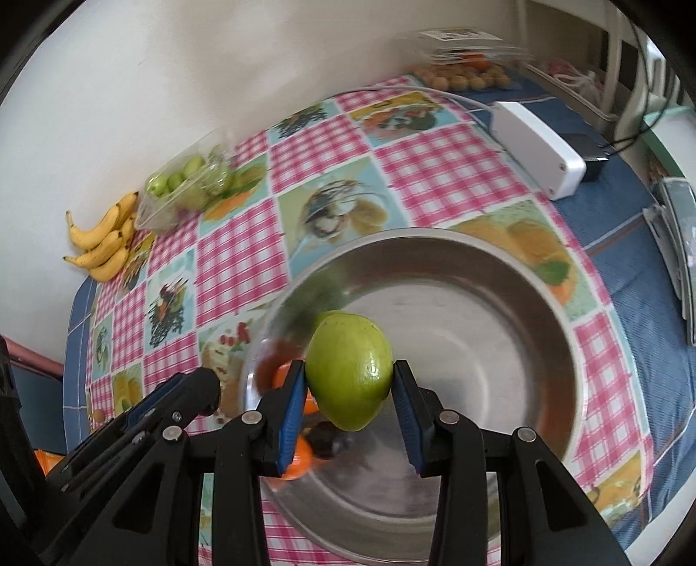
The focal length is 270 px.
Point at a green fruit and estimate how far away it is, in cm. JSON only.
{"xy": [349, 366], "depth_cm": 10.3}
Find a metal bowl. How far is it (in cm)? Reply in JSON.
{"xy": [482, 333], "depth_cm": 17.2}
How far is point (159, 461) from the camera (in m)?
0.052
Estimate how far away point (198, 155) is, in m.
0.353
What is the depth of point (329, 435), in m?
0.165
